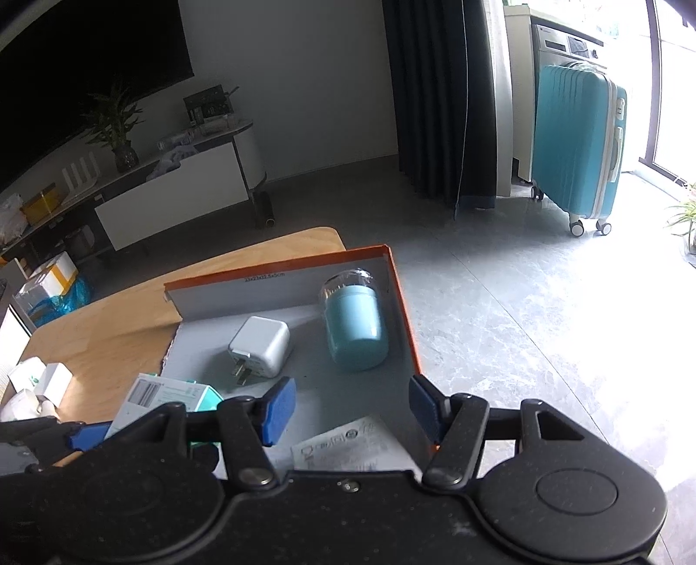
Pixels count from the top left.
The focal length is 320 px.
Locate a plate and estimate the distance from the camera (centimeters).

not in this picture

